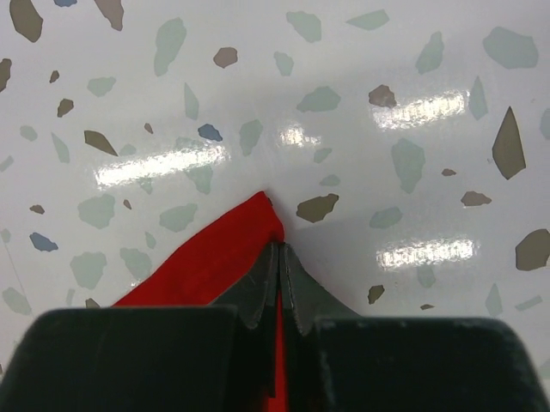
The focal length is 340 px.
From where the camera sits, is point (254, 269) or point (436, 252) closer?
point (254, 269)

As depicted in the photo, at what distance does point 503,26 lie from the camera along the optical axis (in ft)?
0.399

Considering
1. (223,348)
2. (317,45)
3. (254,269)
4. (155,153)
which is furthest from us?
(155,153)

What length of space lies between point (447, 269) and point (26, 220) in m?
0.206

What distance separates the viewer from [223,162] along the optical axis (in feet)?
0.489

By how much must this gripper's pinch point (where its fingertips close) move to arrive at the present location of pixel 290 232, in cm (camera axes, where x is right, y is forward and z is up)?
(0.5, 0.3, 0.9)

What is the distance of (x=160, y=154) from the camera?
15.2 cm

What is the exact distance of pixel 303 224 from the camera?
0.493 feet

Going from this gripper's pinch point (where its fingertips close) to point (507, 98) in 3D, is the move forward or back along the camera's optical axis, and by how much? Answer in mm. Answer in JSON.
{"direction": "back", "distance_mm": 22}

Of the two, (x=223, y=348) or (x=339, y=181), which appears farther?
(x=339, y=181)

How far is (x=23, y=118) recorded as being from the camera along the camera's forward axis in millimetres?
158

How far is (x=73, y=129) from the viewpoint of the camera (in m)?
0.156

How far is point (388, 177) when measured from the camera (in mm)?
140

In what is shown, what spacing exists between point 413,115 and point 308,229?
0.064 meters

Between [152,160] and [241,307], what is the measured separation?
0.100m

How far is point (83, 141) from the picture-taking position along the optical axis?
0.513 feet

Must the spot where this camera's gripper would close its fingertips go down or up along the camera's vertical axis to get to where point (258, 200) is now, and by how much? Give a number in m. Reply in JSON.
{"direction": "up", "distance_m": 0.023}

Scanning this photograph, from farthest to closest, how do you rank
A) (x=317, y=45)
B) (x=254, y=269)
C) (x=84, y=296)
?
(x=84, y=296)
(x=317, y=45)
(x=254, y=269)

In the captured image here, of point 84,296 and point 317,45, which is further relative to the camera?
point 84,296

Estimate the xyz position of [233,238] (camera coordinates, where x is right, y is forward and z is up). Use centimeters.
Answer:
(-2.2, 15.4, -1.2)

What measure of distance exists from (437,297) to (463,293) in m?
0.011

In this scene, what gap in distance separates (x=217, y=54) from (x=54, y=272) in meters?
0.140

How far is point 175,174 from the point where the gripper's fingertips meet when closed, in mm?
58

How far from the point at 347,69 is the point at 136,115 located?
93mm

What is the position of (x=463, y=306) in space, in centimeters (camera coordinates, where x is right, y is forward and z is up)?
(8.1, 14.9, -4.2)

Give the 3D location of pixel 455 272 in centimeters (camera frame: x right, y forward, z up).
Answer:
(7.5, 14.6, -2.7)

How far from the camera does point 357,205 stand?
0.145 meters
